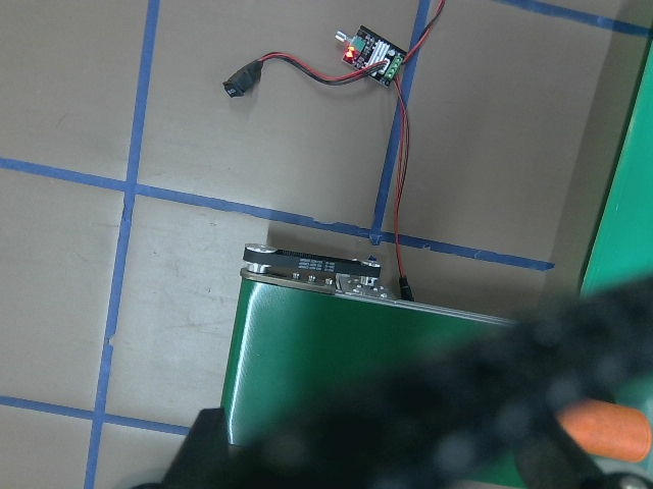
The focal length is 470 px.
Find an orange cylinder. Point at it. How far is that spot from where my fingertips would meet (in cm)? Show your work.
Where the fingertips would meet: pixel (365, 415), depth: about 16.0 cm
Orange cylinder: pixel (608, 430), depth: about 39.0 cm
Forward = object depth - fingertip depth = 39.0 - 16.0 = 23.0 cm
Right of the fingertips: about 21.9 cm
Down from the fingertips: about 9.5 cm
Distance = sqrt(forward^2 + right^2 + down^2) = sqrt(23.0^2 + 21.9^2 + 9.5^2) = 33.1 cm
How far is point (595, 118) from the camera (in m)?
0.457
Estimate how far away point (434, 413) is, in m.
0.139
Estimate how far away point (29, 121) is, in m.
0.438
